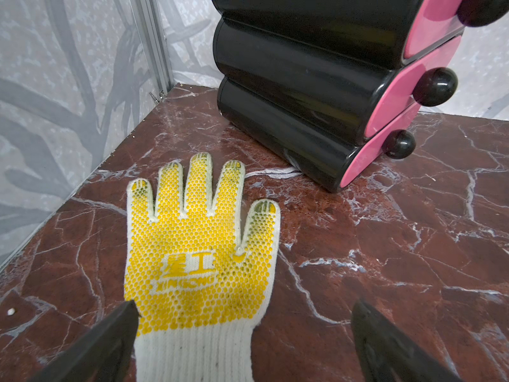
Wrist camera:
Question: the move, not forward, that aims the claw at the black knob at pixel x=438, y=82 (centimetres)? Reply in plain English.
Answer: Roughly 16.8 cm right and 8.2 cm up.

Question: Tool tip moves 10 cm along its heading. Still short of the black knob at pixel x=438, y=82 afterwards? (yes/no)
Answer: yes

Question: What's the approach distance from the fingertips to the yellow work glove (centimetres)? Reply in plain English.
Answer: Estimated 5.6 cm.

Question: For the yellow work glove, what's the left/right correction for the gripper (centimetres)? Reply in plain English.
Answer: Probably 3.4 cm left.

